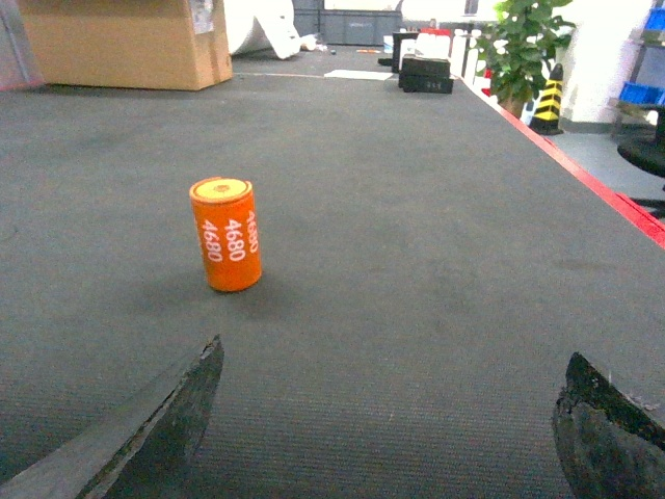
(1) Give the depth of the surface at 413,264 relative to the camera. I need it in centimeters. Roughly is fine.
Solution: 39 cm
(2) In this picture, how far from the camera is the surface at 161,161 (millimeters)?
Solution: 623 mm
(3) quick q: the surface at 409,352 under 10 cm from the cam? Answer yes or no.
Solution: no
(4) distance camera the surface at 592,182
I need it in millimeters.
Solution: 594 mm
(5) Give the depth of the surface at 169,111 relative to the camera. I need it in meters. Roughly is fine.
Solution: 0.91 m
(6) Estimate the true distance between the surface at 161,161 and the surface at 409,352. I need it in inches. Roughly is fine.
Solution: 20 in
